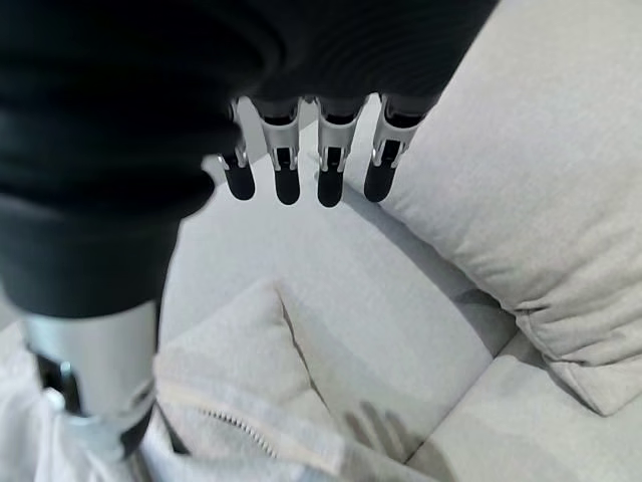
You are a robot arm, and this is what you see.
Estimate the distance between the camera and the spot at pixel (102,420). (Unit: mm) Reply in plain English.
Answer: That's 69 mm.
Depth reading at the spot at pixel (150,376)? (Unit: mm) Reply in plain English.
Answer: About 75 mm from the camera.
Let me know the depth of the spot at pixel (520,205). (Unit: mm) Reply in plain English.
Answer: It's about 315 mm away.
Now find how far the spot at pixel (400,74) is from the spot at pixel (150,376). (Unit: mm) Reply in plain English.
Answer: I'd say 91 mm.
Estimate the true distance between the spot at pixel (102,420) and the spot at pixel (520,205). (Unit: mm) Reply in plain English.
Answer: 366 mm
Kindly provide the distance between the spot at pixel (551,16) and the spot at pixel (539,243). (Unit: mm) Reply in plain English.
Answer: 208 mm or so.
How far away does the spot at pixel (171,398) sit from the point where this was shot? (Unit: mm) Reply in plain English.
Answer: Its depth is about 210 mm.
